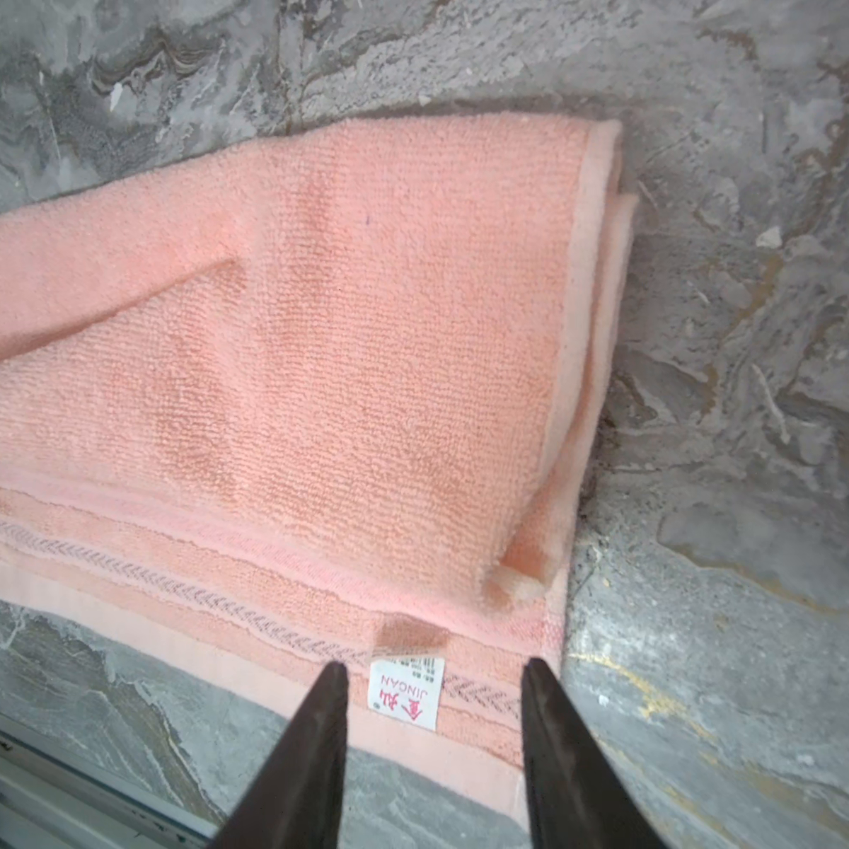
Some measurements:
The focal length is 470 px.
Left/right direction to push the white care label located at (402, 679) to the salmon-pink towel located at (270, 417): left.
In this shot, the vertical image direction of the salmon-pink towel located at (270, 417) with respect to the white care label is up.
